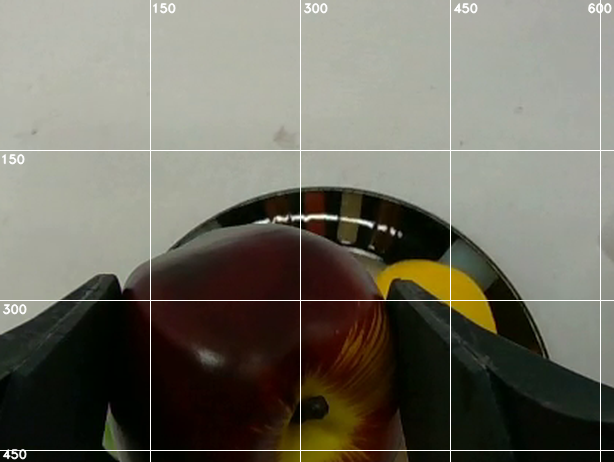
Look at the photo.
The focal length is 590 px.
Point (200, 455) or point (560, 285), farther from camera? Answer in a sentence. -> Point (560, 285) is farther.
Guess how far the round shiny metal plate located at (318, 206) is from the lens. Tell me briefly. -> About 322 millimetres from the camera.
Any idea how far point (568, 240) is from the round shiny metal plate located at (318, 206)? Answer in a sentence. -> I get 130 millimetres.
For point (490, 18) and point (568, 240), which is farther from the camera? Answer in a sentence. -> Point (490, 18) is deeper.
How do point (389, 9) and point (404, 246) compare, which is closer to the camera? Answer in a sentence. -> That's point (404, 246).
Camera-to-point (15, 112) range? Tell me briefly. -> About 414 millimetres.
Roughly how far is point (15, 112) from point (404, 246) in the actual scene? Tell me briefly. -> Straight line: 304 millimetres.
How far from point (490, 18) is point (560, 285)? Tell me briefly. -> Roughly 175 millimetres in a straight line.
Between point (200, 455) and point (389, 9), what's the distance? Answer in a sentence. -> That's roughly 347 millimetres.
